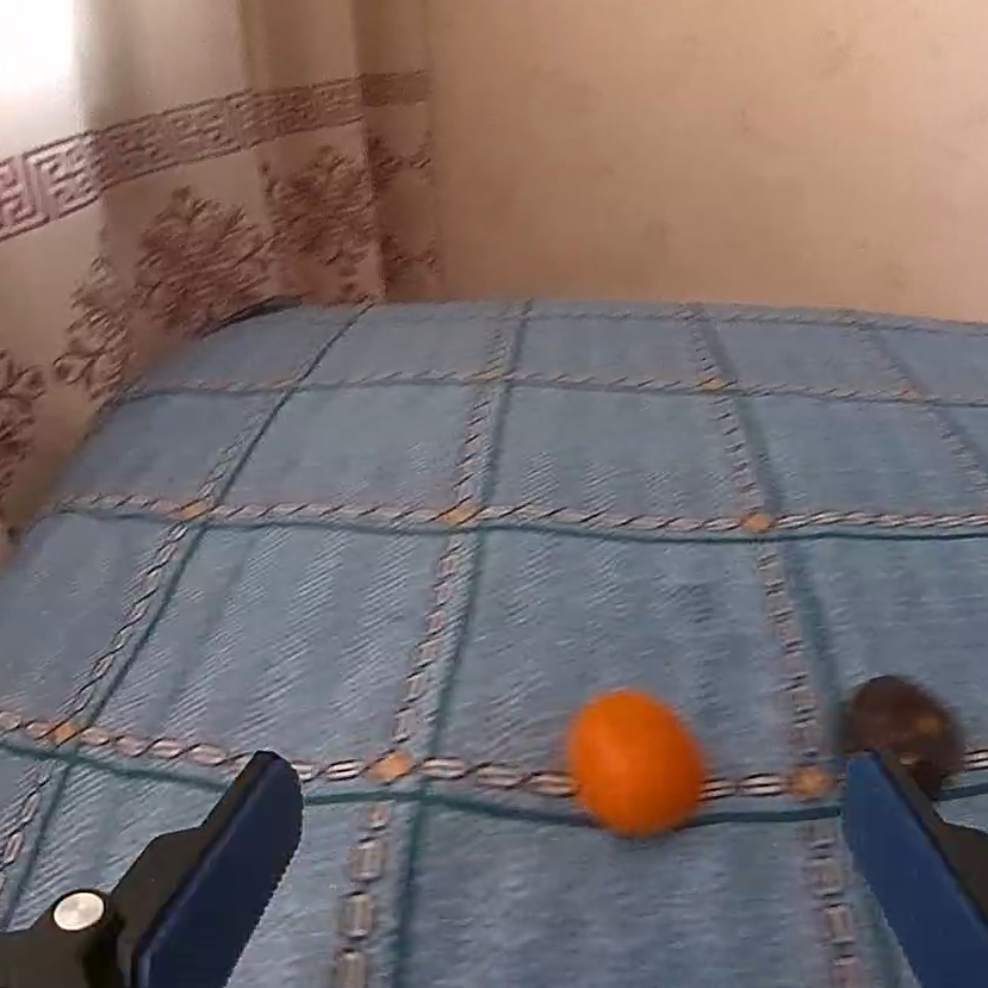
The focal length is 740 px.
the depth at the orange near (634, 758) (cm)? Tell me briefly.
18.5 cm, roughly.
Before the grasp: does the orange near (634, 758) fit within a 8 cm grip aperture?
yes
